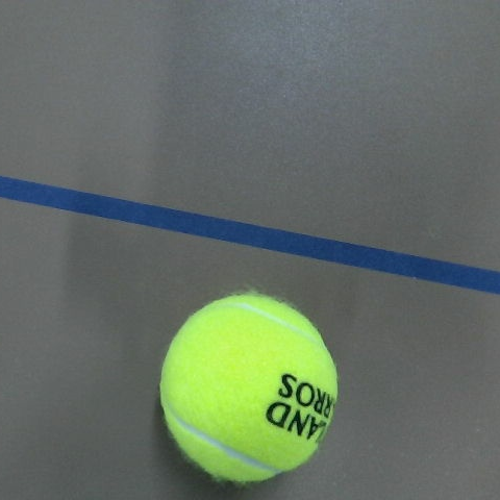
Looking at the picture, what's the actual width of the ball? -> About 66 millimeters
